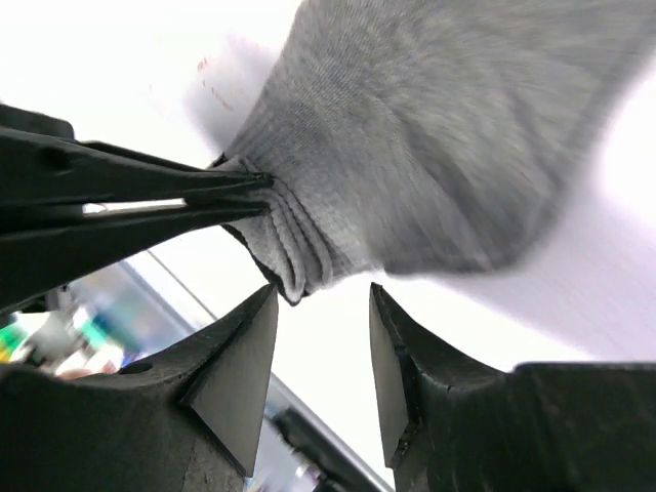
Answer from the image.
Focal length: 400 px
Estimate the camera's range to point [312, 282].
18.4 cm
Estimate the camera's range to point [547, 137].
10.3 cm
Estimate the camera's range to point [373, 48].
11.6 cm
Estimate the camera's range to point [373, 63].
11.9 cm
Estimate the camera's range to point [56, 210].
11.9 cm
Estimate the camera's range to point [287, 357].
30.5 cm
